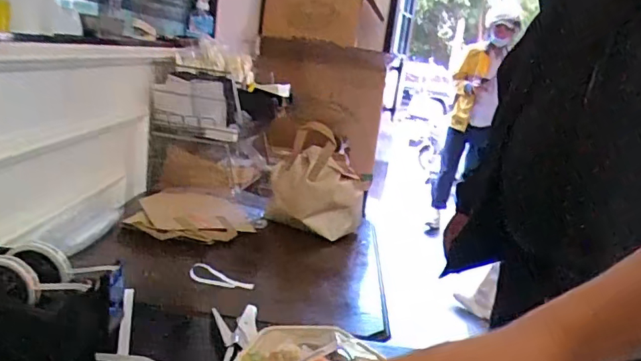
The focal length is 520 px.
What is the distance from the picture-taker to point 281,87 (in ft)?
5.509

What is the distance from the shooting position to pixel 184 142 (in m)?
1.504

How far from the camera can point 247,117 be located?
1593 mm

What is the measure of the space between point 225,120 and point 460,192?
0.711 meters

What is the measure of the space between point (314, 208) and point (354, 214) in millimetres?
124

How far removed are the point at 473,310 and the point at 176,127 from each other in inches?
77.35

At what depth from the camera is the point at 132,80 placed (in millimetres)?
1277

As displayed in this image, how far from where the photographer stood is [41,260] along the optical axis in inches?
27.79

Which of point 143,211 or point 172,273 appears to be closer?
point 172,273

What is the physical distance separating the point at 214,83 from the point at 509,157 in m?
0.811

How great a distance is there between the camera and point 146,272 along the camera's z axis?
1035 mm

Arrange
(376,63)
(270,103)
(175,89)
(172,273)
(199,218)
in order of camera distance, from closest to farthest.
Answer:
(172,273) → (199,218) → (175,89) → (270,103) → (376,63)

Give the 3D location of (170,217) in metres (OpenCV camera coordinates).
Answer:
(-0.364, 0.091, 1.247)

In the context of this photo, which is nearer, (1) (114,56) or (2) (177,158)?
(1) (114,56)

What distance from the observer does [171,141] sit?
4.862 feet

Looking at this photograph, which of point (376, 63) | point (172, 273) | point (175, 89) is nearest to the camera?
point (172, 273)

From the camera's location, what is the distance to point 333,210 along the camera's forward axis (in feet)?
4.226

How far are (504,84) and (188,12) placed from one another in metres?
1.204

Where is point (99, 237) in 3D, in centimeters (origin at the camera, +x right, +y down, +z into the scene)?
(-46.9, 12.0, 109.1)

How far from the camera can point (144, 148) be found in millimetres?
1450

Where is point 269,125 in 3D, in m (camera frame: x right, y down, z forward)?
(-0.177, -0.188, 1.768)

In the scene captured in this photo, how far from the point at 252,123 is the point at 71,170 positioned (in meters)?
0.550

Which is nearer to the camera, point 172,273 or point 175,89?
point 172,273
